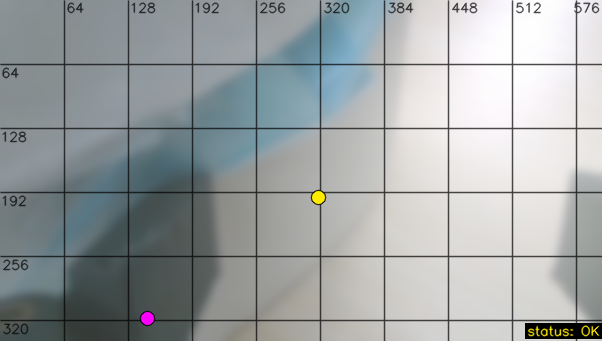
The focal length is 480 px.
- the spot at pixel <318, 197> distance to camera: 16.1 centimeters.
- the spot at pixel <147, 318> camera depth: 6.9 centimeters.
